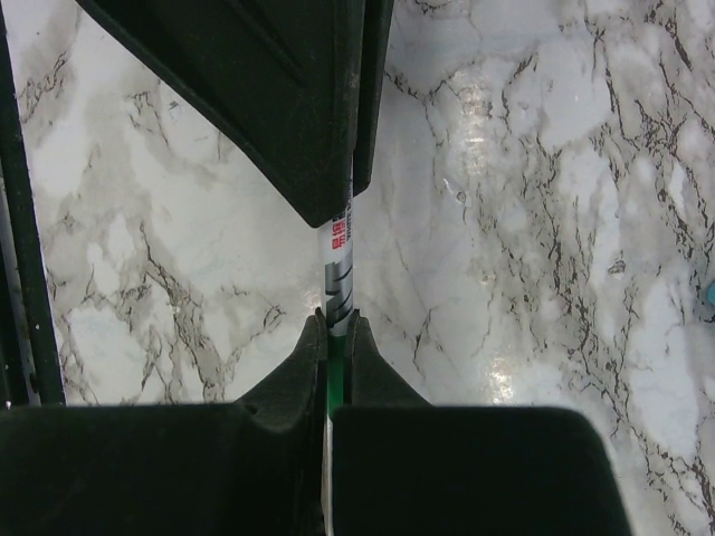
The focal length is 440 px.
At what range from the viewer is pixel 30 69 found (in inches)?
8.48

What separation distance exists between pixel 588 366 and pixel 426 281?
0.077 metres

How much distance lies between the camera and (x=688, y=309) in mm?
176

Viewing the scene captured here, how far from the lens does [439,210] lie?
0.189 metres

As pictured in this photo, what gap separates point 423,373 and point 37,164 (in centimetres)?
21.8

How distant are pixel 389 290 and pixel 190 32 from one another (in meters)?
0.128

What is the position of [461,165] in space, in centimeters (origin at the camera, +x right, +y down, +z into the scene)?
(4.3, -4.4, 18.6)

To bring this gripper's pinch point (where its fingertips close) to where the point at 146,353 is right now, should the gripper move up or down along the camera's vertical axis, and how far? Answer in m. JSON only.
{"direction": "down", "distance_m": 0.022}

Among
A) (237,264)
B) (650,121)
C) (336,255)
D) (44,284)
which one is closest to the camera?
(336,255)

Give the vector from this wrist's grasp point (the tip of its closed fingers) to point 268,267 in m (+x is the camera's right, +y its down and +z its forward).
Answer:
(-0.037, -0.021, 0.056)

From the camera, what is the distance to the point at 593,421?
187mm

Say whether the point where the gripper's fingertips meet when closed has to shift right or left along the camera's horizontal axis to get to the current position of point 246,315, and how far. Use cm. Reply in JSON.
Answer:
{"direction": "left", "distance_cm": 4.8}

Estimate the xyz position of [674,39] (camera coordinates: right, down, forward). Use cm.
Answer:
(12.1, -8.9, 16.7)

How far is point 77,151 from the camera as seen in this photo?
216 millimetres

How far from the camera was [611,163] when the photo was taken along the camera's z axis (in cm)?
17.6

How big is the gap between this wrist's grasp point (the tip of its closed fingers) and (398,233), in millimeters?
61

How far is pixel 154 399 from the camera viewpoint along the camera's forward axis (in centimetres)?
22.3

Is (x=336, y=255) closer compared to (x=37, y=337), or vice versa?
(x=336, y=255)

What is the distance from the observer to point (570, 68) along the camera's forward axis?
0.572ft

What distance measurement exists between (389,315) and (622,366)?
0.101 metres

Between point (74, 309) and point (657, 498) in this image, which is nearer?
point (657, 498)

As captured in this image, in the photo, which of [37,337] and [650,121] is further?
[37,337]

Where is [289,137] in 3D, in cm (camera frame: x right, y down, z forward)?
(-1.7, -3.2, 10.4)

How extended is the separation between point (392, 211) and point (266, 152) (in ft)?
0.303

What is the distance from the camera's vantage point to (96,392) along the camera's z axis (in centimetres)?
22.8

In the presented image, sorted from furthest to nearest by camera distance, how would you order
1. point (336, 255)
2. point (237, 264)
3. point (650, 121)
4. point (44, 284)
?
1. point (44, 284)
2. point (237, 264)
3. point (650, 121)
4. point (336, 255)

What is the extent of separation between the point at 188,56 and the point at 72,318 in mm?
185
